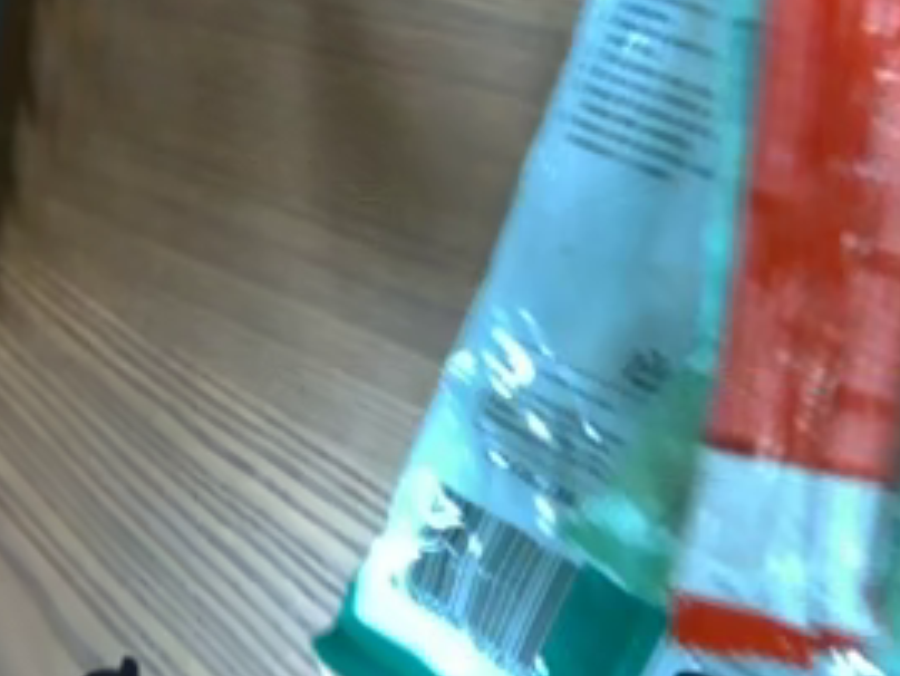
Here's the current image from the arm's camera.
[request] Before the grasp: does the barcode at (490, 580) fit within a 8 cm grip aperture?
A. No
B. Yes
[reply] B
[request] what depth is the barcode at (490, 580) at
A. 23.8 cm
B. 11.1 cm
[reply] A
